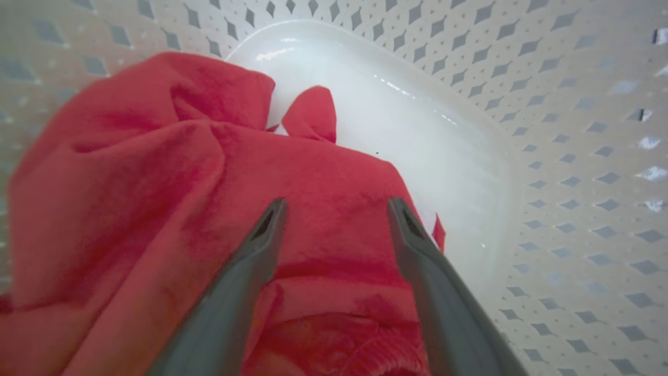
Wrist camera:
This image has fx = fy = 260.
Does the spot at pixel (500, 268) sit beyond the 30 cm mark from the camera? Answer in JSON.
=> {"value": false}
